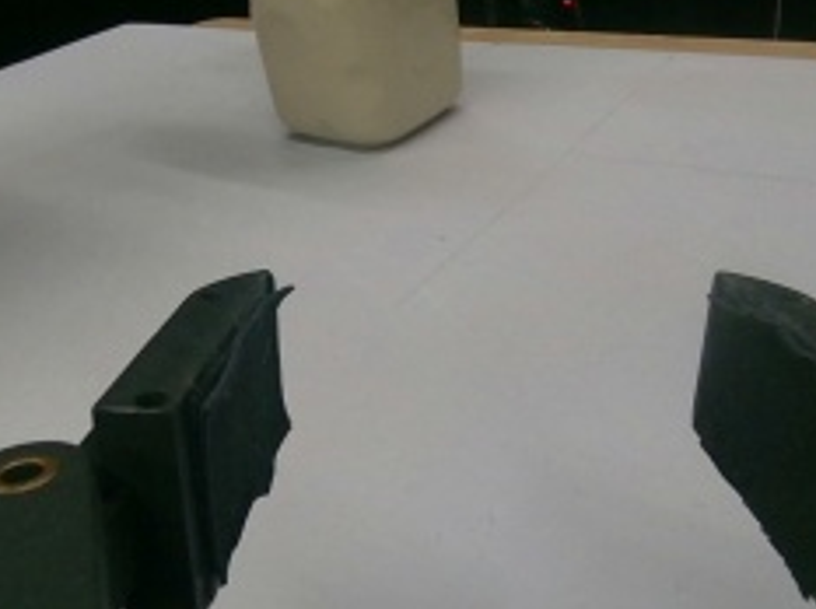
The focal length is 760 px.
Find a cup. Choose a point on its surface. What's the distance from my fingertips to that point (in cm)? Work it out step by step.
Where the fingertips would meet: at (489, 352), depth ≈ 11.2 cm
Cup: at (351, 8), depth ≈ 32.6 cm
Ahead = object depth - fingertip depth = 32.6 - 11.2 = 21.4 cm
Right of the fingertips ≈ -4.2 cm
Down from the fingertips ≈ -13.5 cm
Straight-line distance = √(ahead² + right² + down²) = √(21.4² + (-4.2)² + (-13.5)²) = 25.6 cm
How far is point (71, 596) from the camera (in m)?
0.06
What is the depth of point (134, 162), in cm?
39.7
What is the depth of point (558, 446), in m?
0.19
